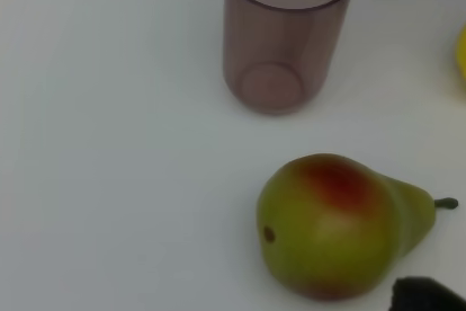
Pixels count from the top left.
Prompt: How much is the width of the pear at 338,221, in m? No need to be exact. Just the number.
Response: 0.07

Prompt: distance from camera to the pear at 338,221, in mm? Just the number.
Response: 317

